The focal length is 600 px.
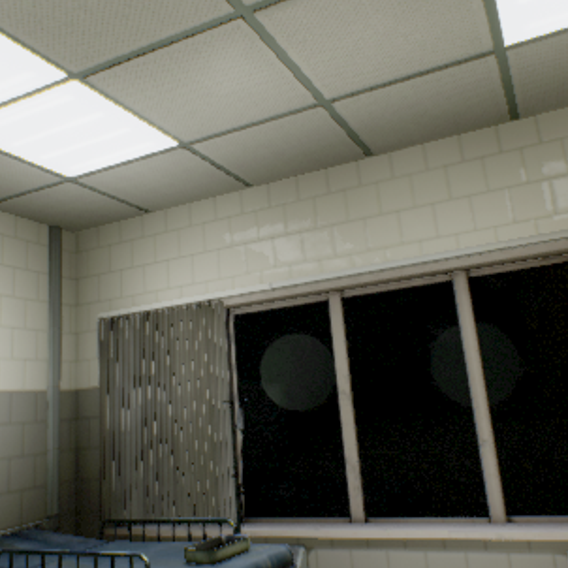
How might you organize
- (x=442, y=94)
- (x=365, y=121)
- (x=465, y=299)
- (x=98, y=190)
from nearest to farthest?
(x=442, y=94) < (x=365, y=121) < (x=465, y=299) < (x=98, y=190)

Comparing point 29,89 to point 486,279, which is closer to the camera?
point 29,89

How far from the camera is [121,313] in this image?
16.7ft

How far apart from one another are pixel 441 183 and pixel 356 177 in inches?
24.8

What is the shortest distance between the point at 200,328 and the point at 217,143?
150cm

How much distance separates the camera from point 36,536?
12.9 feet

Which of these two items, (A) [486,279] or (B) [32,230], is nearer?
(A) [486,279]

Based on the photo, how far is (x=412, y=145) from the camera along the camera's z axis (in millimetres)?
4288

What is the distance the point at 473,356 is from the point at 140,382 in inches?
101

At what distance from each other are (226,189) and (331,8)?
7.49 feet

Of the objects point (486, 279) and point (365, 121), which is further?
point (486, 279)

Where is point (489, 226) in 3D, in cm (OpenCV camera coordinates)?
(138, -40, 403)

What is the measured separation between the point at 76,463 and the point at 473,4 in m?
4.59

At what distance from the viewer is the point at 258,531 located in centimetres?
431

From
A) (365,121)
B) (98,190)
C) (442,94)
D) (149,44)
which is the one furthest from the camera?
(98,190)

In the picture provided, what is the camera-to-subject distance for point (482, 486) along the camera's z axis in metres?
4.00

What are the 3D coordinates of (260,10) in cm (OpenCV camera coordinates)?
(-11, -124, 266)

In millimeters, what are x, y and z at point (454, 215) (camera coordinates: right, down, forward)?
(1170, -486, 4140)

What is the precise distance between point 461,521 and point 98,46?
357 centimetres

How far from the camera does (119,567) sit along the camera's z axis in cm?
322

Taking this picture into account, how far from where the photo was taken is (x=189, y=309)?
16.0 feet

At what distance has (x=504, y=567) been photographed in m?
3.72

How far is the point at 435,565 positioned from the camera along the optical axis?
389 cm
